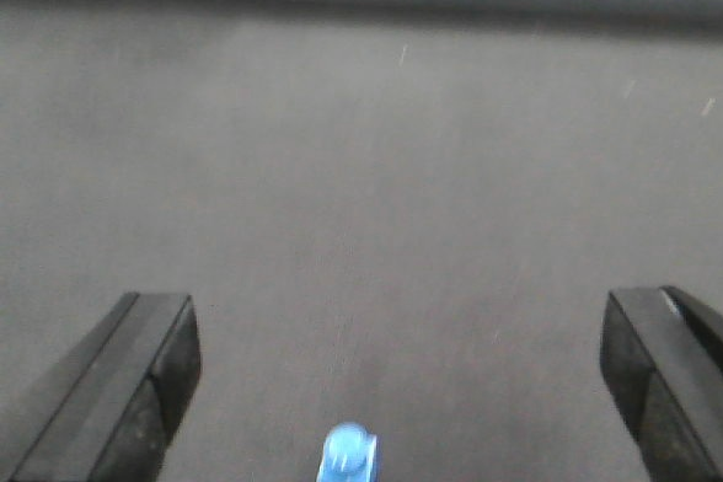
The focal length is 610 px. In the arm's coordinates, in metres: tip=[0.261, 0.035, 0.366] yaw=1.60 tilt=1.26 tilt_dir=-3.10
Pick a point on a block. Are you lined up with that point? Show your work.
Block: pixel (347, 456)
Where the gripper would land if lowered vertically: below the picture
Offset right in the picture ≈ -0.030 m
Offset up in the picture ≈ 0.105 m
Picture right, in the arm's axes = (cos(yaw), sin(yaw)) = (cos(1.60), sin(1.60)) = (-0.029, 1.000)
Picture up, in the arm's axes = (-sin(yaw), cos(yaw)) = (-1.000, -0.029)
Move = offset right × picture right + offset up × picture up = -0.030 × (-0.029, 1.000) + 0.105 × (-1.000, -0.029) = (-0.104, -0.033) m
New position = tip + move = (0.261, 0.035) + (-0.104, -0.033) = (0.157, 0.002) m
Distance to move = √((-0.104)² + (-0.033)²) = 0.109 m
Lined up (within 0.02 m)? 0.109 ≥ 0.02, so no
